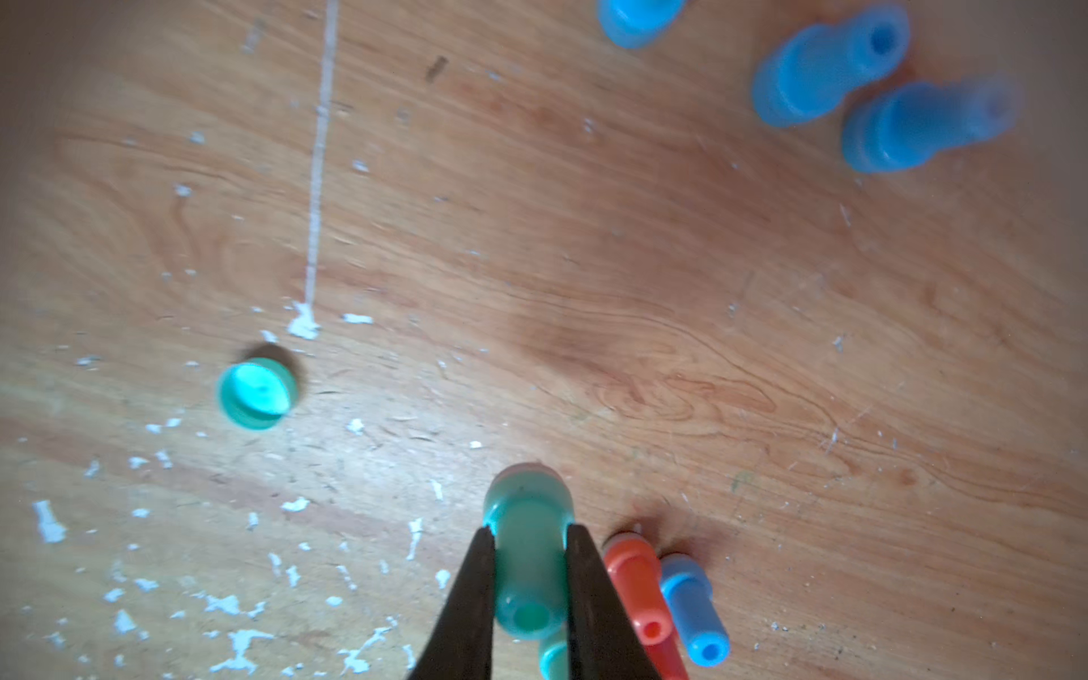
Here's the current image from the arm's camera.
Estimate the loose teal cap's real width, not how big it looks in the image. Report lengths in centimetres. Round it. 3 centimetres.
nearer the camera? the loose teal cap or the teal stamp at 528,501 The teal stamp.
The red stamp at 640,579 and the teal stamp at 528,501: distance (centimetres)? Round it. 10 centimetres.
